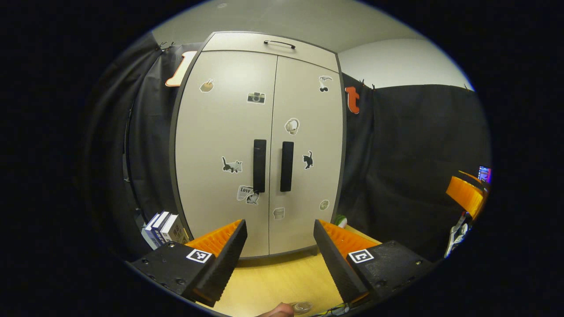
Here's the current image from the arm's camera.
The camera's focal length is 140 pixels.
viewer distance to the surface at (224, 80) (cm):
29.0
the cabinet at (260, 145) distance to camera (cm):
32.0
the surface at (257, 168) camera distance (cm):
32.8
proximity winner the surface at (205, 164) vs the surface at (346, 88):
surface at (205, 164)
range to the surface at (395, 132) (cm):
80.6
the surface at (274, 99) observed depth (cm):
34.3
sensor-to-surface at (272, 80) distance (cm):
33.1
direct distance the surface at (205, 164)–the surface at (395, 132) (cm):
121.8
